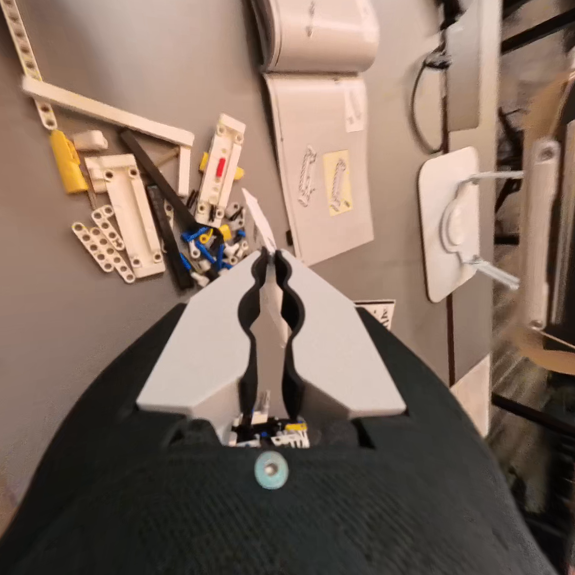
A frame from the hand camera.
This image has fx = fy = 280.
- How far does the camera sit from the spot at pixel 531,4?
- 1953 mm
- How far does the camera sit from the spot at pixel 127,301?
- 217 mm
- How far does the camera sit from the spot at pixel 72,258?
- 192 mm
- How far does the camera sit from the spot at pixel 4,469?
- 191 mm
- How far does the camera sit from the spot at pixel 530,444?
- 3573 mm
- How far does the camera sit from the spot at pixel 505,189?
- 1942 mm
